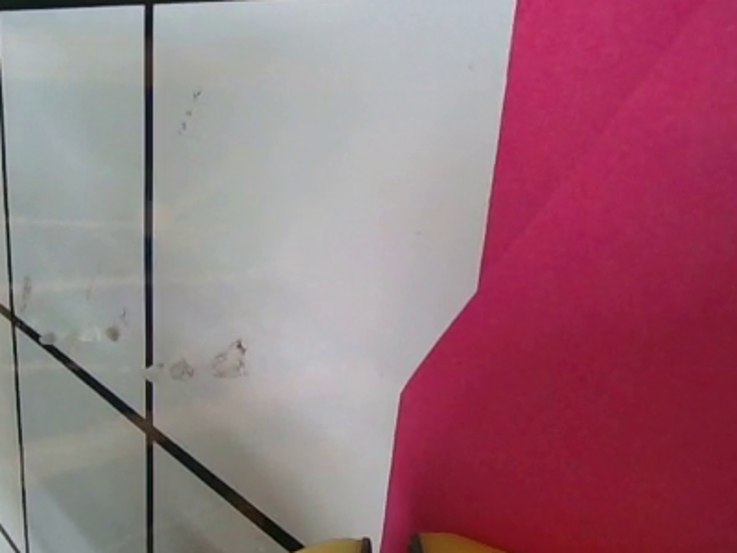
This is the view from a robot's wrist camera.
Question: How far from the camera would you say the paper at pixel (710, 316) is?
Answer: Around 2.5 inches

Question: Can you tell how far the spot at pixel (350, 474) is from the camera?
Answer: Around 4.8 inches

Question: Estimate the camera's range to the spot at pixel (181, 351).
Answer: Around 6.4 inches

